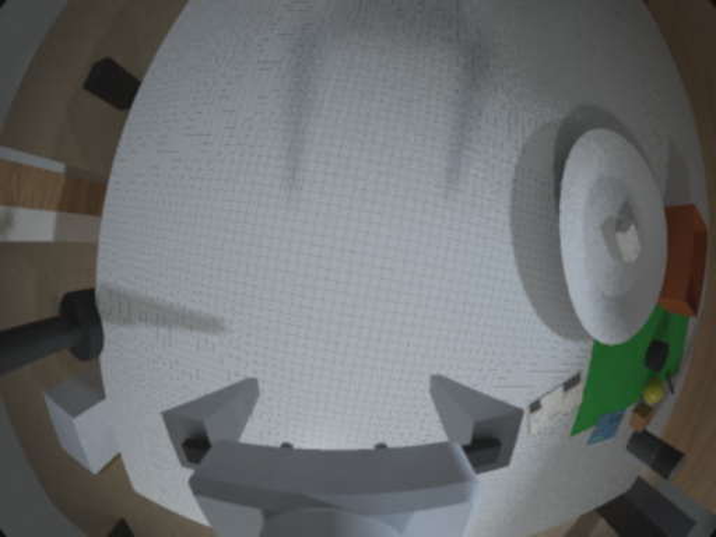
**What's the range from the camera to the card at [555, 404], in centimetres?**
23.9

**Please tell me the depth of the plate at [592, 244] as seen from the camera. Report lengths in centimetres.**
22.6

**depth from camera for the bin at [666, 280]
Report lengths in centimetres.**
21.2

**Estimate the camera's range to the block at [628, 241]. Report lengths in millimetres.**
209

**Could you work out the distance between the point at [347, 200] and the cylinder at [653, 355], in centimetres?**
49.4

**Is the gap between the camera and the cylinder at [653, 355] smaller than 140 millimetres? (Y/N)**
N.

